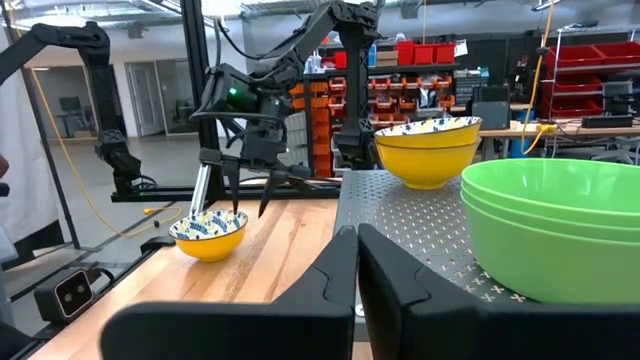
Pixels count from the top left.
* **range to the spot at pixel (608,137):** 2307 mm
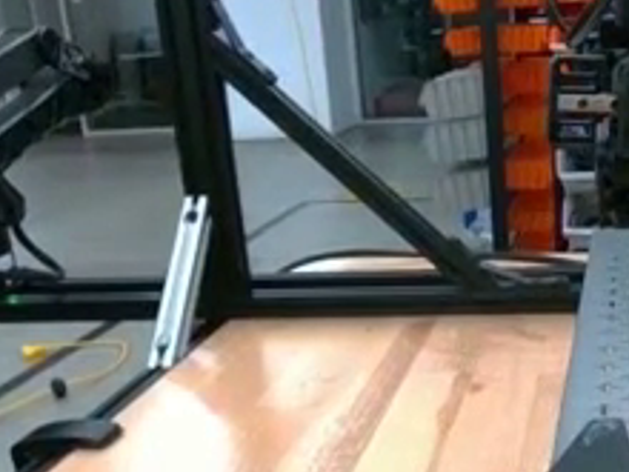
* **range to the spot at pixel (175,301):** 773 mm
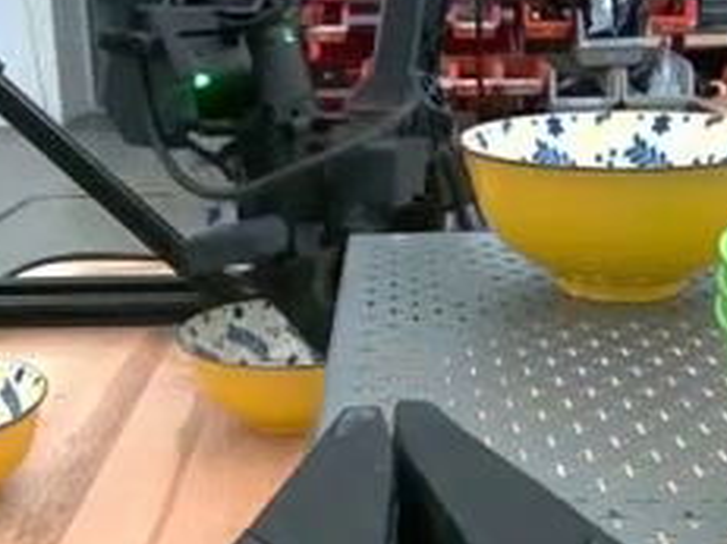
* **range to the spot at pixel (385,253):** 473 mm
